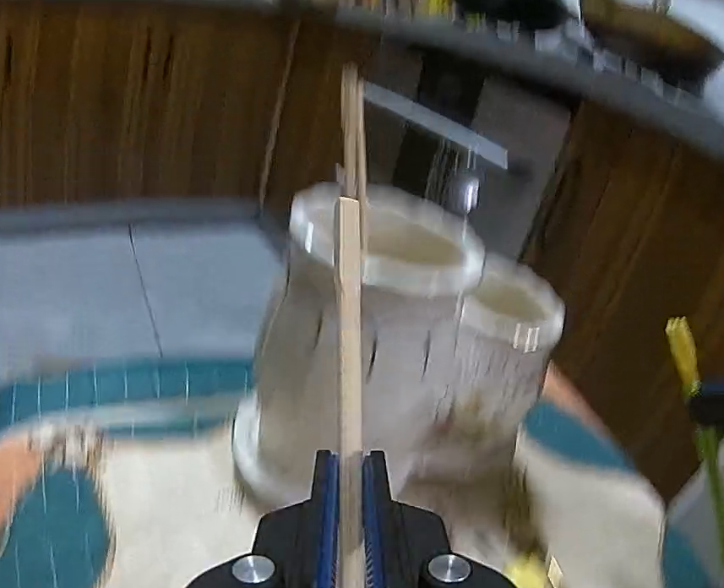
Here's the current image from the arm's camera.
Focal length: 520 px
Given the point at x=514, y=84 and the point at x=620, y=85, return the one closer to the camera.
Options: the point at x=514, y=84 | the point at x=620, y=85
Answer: the point at x=620, y=85
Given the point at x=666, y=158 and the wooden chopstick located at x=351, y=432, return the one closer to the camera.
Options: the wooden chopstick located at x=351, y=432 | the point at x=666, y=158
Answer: the wooden chopstick located at x=351, y=432
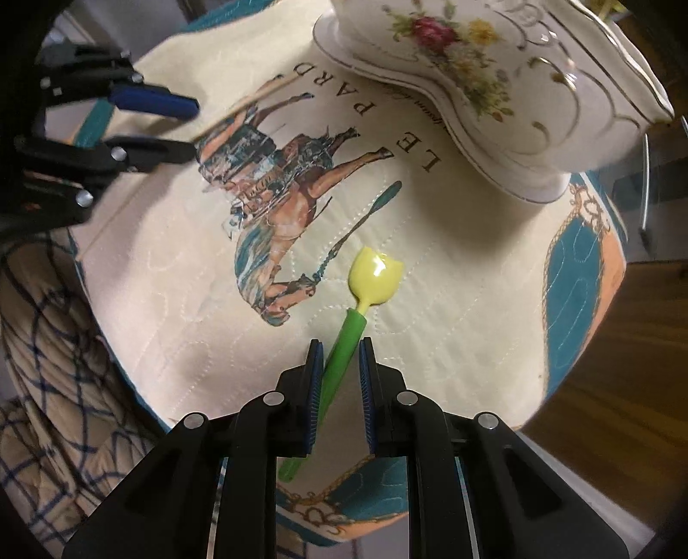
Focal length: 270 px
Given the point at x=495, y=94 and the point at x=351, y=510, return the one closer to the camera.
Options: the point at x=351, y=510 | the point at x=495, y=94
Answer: the point at x=495, y=94
